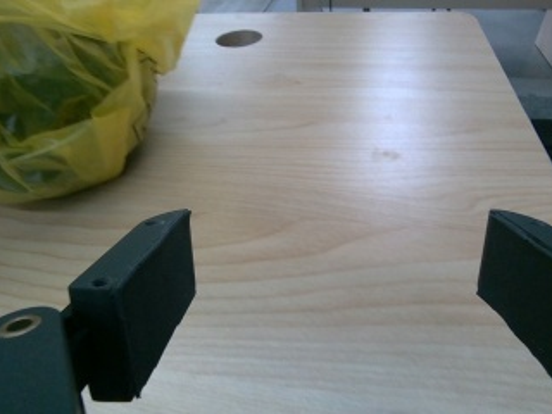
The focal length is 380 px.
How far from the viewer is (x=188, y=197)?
8.82 inches

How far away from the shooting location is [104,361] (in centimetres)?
6.7

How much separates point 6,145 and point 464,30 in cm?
40.0

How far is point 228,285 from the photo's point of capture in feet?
0.580

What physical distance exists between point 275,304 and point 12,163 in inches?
6.05

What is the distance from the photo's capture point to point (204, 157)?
0.826 feet

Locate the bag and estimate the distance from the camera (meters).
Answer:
(45, 95), 0.201 meters

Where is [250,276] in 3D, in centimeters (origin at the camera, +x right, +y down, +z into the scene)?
(-1.1, 3.3, 17.9)

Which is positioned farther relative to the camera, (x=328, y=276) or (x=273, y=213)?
(x=273, y=213)

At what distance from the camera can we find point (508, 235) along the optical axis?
0.080m

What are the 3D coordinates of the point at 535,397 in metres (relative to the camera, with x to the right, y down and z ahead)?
(0.093, 0.069, 0.127)

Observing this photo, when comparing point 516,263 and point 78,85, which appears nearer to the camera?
point 516,263

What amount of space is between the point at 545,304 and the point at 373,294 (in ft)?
0.320

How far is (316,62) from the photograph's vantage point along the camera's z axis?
1.122 feet

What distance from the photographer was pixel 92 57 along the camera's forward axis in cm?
20.4

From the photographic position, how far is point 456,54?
330mm

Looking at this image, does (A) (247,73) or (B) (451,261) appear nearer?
(B) (451,261)

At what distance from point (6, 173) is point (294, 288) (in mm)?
167
